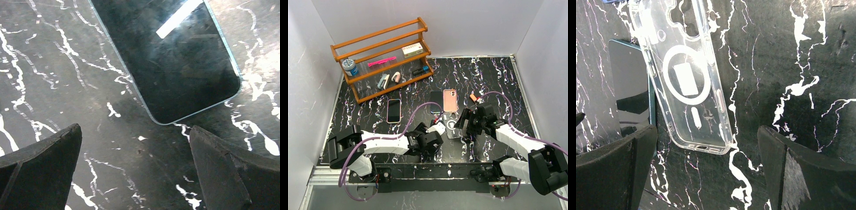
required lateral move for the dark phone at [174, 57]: Right
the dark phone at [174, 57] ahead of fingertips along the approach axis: 1.5 inches
